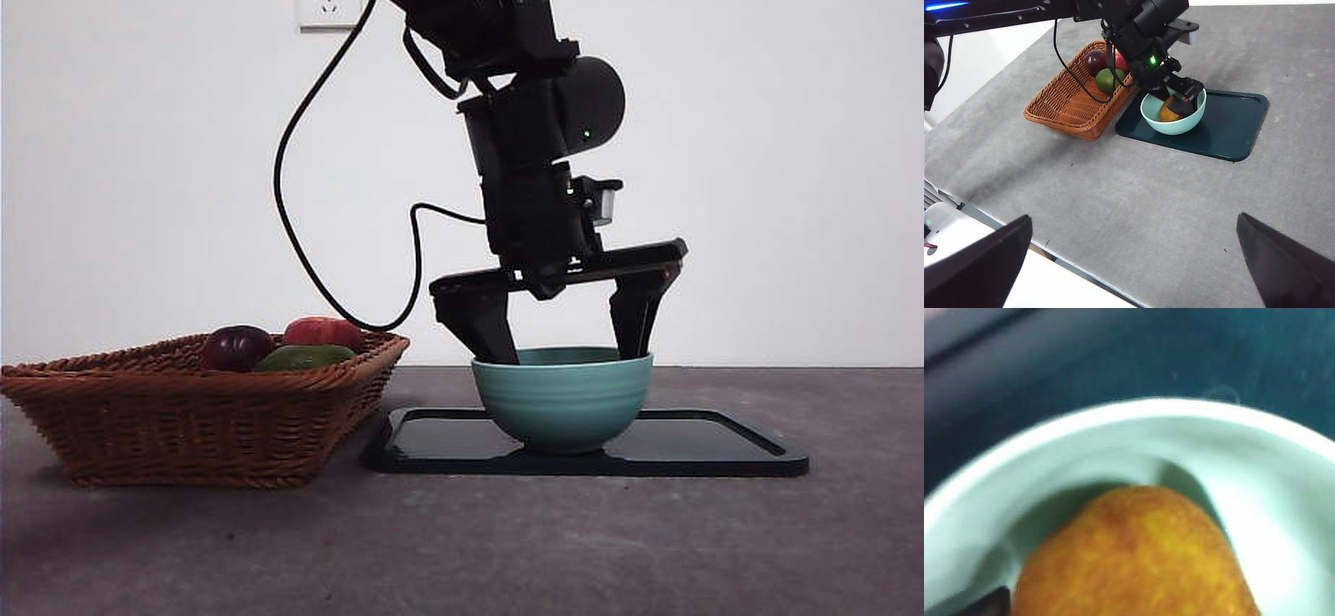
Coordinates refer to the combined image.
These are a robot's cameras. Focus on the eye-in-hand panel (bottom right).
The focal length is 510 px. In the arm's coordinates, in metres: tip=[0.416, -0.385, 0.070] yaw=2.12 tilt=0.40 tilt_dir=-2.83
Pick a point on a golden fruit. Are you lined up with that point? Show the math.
Golden fruit: at (1145, 615)
Where the gripper would land: (1190, 597)
Error right in the picture ≈ -0.010 m
Error up in the picture ≈ -0.002 m
Picture right, in the arm's axes = (cos(yaw), sin(yaw)) = (cos(2.12), sin(2.12)) = (-0.522, 0.853)
Picture up, in the arm's axes = (-sin(yaw), cos(yaw)) = (-0.853, -0.522)
Move = error right × picture right + error up × picture up = -0.010 × (-0.522, 0.853) + (-0.002) × (-0.853, -0.522) = (0.007, -0.007) m
New position = tip + move = (0.416, -0.385) + (0.007, -0.007) = (0.423, -0.392) m
Length of the move = √(0.007² + (-0.007)²) = 0.010 m
Lined up (within 0.02 m)? 0.010 < 0.02, so yes
